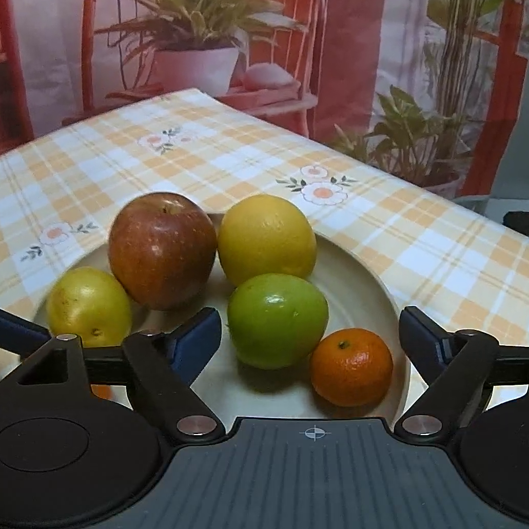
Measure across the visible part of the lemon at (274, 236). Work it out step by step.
Physical size ≈ 5.2 cm
Edges: (218, 243), (313, 232)
Apparent size = √((313 − 218)² + (243 − 232)²) = 96 px
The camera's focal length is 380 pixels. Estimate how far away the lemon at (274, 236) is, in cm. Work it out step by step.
Depth = focal length × physical size ÷ apparent size = 380 × 5.2 ÷ 96 = 20.6 cm
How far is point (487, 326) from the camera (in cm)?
21.7
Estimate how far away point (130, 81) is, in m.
0.568
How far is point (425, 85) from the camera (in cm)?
71.6
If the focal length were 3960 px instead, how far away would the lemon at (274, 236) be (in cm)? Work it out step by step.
Depth = focal length × physical size ÷ apparent size = 3960 × 5.2 ÷ 96 = 214.5 cm
